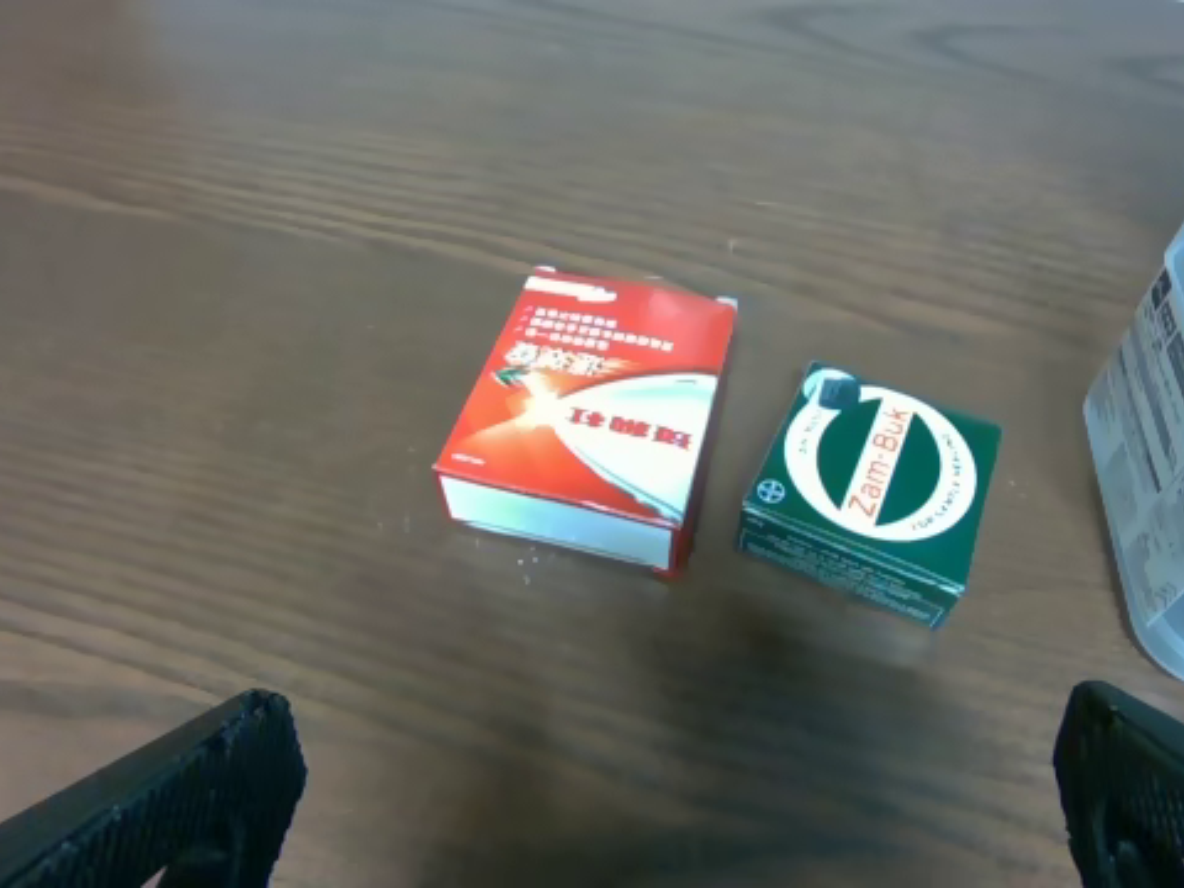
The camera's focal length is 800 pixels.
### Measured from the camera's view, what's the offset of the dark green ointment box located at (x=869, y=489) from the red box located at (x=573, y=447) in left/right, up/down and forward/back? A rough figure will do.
right: 8 cm, down: 1 cm and back: 0 cm

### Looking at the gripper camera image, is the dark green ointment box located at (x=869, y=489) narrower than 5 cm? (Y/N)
N

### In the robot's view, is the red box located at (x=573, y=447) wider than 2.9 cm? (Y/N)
Y

